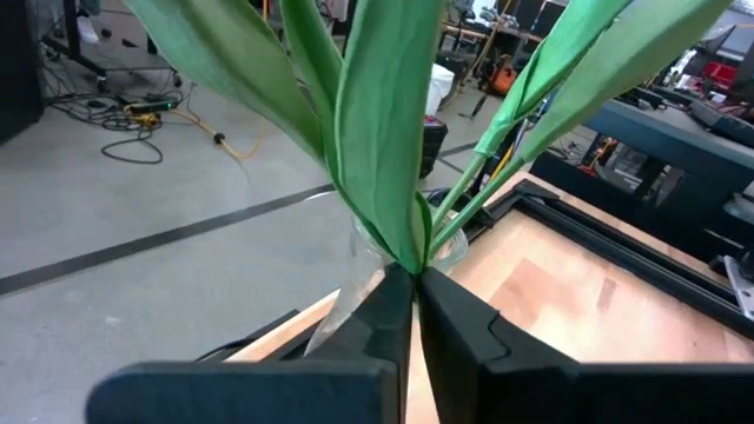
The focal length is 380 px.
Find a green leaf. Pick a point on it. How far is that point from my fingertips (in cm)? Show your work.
Where the fingertips would meet: at (415, 282), depth ~ 11.0 cm
Green leaf: at (666, 24), depth ~ 10.0 cm
Forward = object depth - fingertip depth = 10.0 - 11.0 = -1.0 cm
Right of the fingertips ~ 6.6 cm
Down from the fingertips ~ -7.0 cm
Total distance = sqrt(forward**2 + right**2 + down**2) = sqrt((-1.0)**2 + 6.6**2 + (-7.0)**2) = 9.7 cm
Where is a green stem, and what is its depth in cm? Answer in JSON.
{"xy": [449, 233], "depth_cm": 14.1}
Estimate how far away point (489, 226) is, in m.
0.452
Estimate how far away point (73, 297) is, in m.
1.149
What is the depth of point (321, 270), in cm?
156.6
